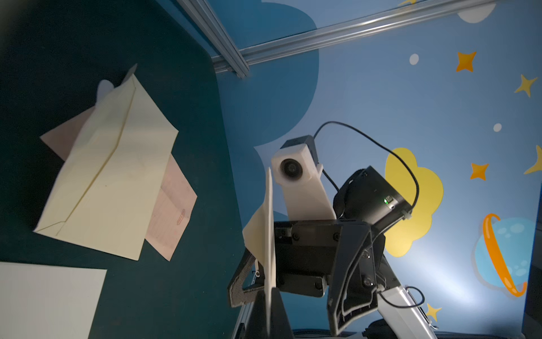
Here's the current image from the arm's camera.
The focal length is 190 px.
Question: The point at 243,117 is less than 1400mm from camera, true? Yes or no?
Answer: yes

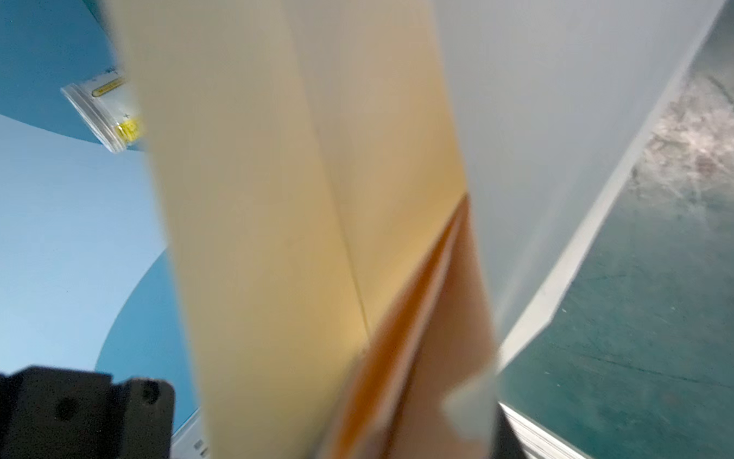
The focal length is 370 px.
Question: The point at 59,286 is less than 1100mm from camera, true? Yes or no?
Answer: yes

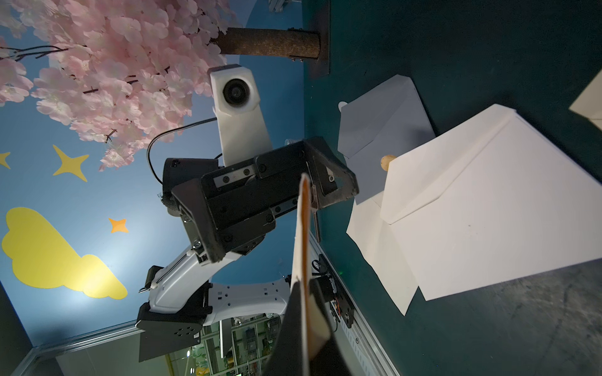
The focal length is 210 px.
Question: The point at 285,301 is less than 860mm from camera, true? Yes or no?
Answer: yes

